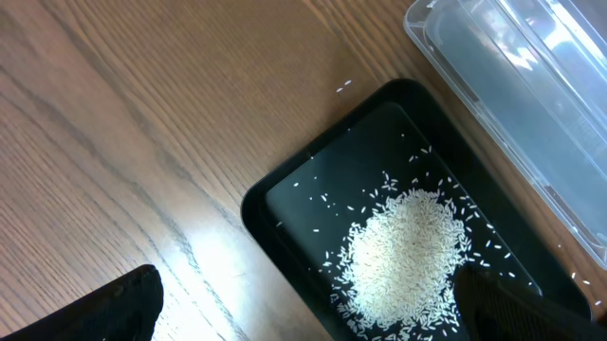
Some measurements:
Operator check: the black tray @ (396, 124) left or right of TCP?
Right for the black tray @ (396, 124).
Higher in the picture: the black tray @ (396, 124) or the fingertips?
In the picture, the black tray @ (396, 124) appears higher than the fingertips.
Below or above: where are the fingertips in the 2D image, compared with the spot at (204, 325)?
In the 2D image, the fingertips are above the spot at (204, 325).
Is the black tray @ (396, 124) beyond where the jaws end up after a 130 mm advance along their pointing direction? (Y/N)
Y
